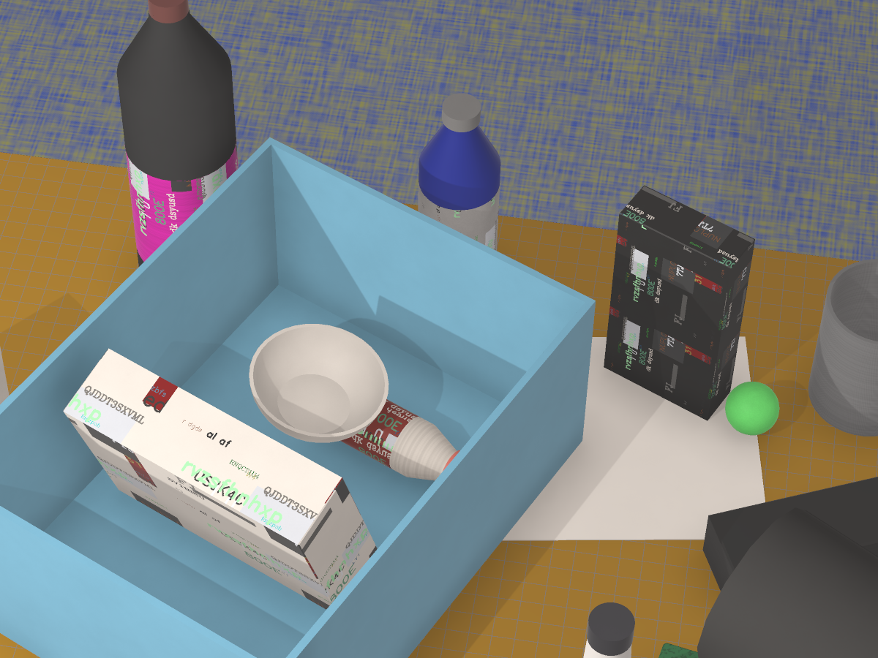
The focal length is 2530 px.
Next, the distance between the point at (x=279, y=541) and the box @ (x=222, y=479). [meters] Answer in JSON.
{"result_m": 0.06}
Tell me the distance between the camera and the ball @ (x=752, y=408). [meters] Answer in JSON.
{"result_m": 1.99}
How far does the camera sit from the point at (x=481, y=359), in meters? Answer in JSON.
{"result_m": 2.01}
